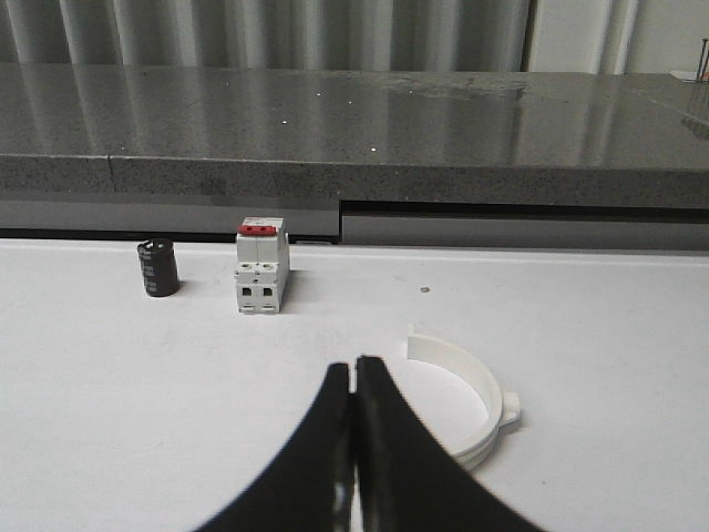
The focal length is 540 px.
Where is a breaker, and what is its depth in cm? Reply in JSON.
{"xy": [261, 267], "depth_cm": 45.6}
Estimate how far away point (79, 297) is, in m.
0.496
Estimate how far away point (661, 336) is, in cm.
44.9
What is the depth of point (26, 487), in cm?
31.4
